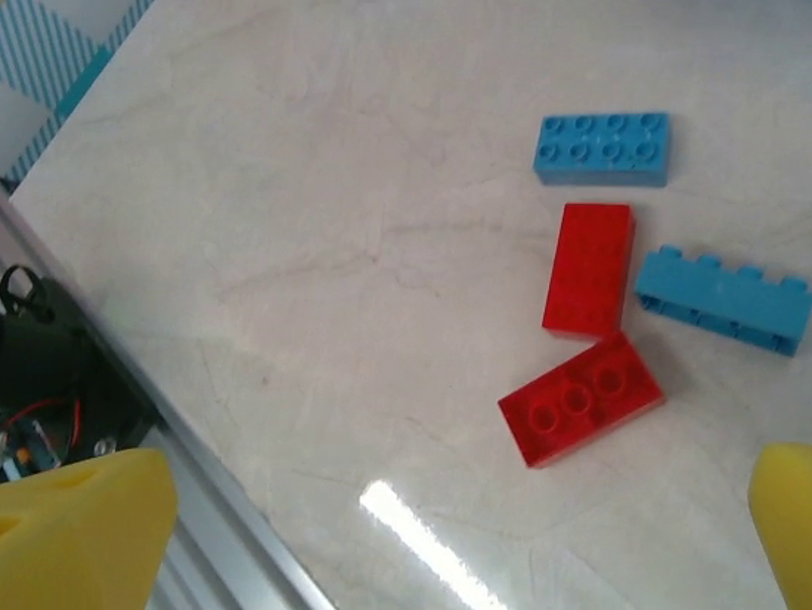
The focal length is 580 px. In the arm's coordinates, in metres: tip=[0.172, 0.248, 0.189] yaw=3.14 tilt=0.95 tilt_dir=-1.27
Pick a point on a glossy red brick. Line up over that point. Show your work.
Glossy red brick: pixel (603, 387)
Spot straight below the gripper: (628, 504)
Gap right in the image ≈ -0.001 m
Gap up in the image ≈ 0.045 m
Image right, in the arm's axes = (cos(yaw), sin(yaw)) = (cos(3.14), sin(3.14)) = (-1.000, 0.002)
Image up, in the arm's axes = (-sin(yaw), cos(yaw)) = (-0.002, -1.000)
Move = gap right × image right + gap up × image up = -0.001 × (-1.000, 0.002) + 0.045 × (-0.002, -1.000) = (0.001, -0.045) m
New position = tip + move = (0.172, 0.248) + (0.001, -0.045) = (0.173, 0.203) m
Distance to move = √(0.001² + (-0.045)²) = 0.045 m
Already lined up (within 0.02 m)? 0.045 ≥ 0.02, so no
